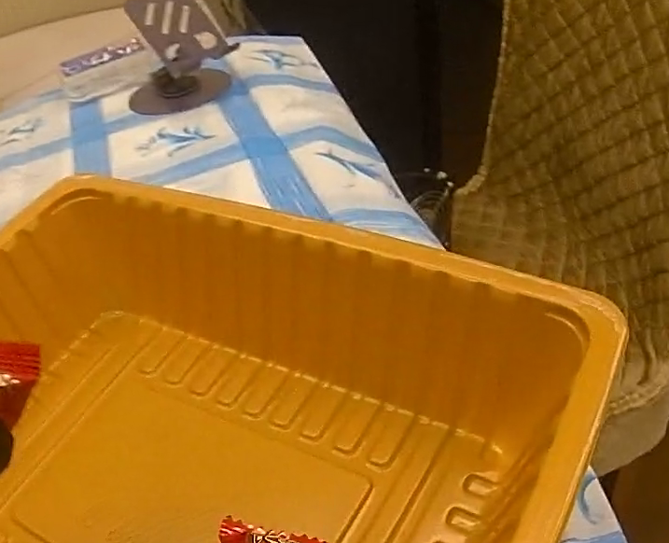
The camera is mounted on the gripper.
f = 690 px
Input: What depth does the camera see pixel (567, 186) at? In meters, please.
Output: 0.839
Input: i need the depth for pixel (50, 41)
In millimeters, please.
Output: 755
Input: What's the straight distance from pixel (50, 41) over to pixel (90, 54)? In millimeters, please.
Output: 210
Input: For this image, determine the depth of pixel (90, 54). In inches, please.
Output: 23.4
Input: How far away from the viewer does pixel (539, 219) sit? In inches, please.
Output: 35.1
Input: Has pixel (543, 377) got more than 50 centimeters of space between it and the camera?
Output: no
